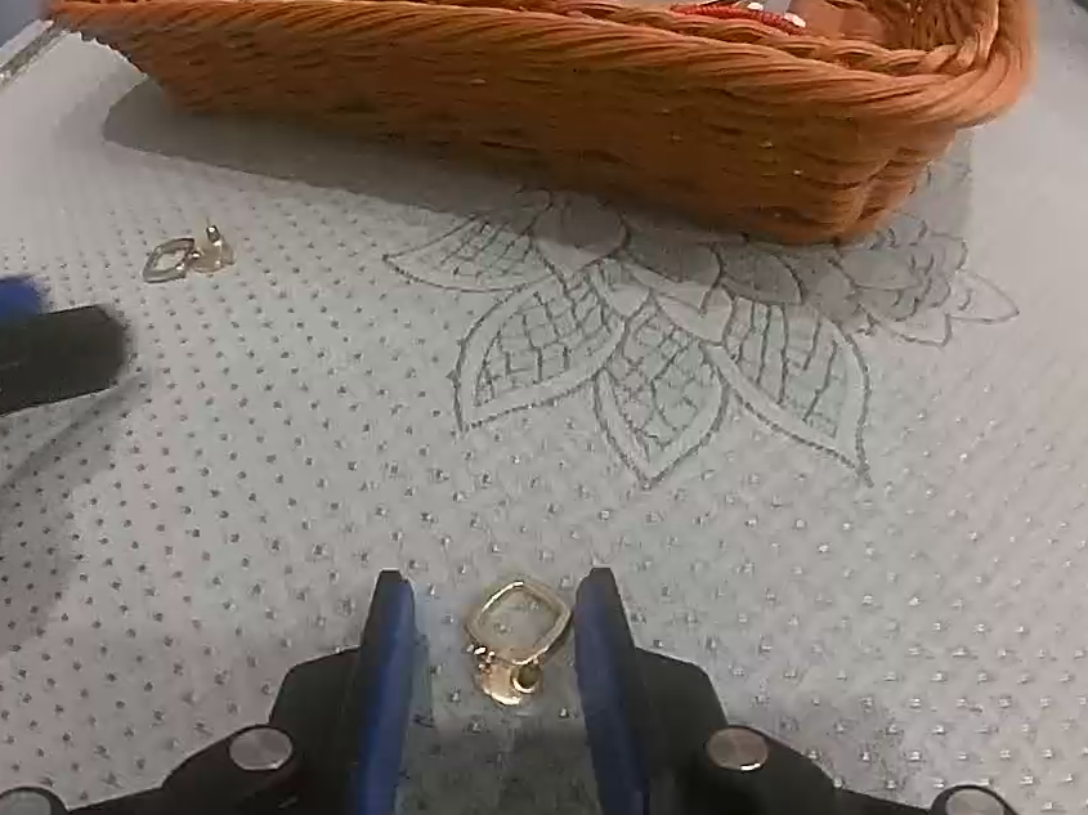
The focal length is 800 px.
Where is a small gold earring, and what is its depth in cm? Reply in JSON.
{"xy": [513, 639], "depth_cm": 12.4}
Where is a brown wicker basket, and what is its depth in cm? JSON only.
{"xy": [578, 102], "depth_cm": 15.9}
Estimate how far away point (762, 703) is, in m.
0.11
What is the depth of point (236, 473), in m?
0.15
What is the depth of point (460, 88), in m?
0.17
